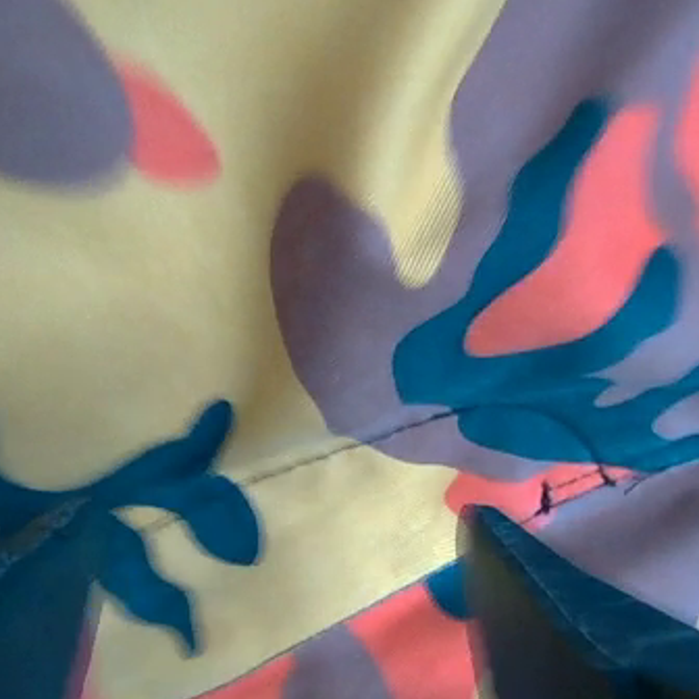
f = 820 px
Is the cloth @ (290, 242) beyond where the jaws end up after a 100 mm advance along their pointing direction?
No
